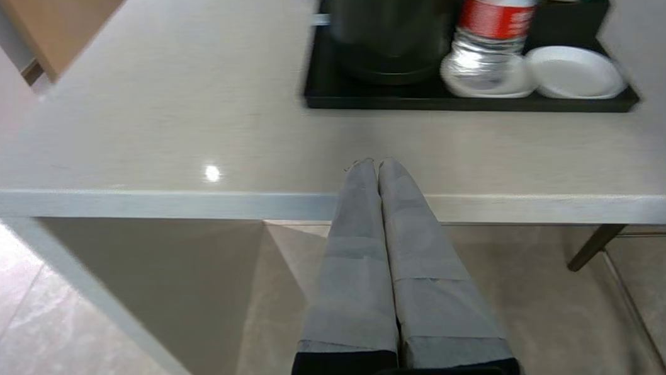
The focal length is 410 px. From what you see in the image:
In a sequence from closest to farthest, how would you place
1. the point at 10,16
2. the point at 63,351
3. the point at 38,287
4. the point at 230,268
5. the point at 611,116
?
the point at 611,116
the point at 230,268
the point at 63,351
the point at 38,287
the point at 10,16

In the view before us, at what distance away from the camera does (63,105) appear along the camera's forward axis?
464 millimetres

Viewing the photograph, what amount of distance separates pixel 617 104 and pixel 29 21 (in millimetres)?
2147

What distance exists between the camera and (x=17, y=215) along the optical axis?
15.72 inches

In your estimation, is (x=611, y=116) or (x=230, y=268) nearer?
(x=611, y=116)

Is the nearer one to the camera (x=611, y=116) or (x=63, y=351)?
(x=611, y=116)

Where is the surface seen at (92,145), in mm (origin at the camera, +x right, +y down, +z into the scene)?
(-244, -42, 416)

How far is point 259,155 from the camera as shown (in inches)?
15.71

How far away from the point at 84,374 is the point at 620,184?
4.172ft

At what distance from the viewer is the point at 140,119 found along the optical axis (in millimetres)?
442

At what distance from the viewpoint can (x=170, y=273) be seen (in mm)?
714

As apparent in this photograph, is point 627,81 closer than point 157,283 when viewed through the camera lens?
Yes

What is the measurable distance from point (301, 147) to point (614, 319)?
1141 mm

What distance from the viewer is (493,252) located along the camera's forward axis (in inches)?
49.68

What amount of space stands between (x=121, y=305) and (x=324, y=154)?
0.384 metres

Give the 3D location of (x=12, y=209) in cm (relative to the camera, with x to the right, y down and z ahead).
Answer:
(-30.7, 2.1, 39.3)

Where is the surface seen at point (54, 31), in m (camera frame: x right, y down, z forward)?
(-1.271, -0.712, 1.885)

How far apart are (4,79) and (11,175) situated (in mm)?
1520

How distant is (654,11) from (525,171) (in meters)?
0.414

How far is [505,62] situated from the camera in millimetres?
421

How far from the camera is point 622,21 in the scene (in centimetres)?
55.6

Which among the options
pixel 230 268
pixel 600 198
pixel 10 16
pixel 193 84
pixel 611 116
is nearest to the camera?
pixel 600 198

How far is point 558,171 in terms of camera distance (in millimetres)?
373
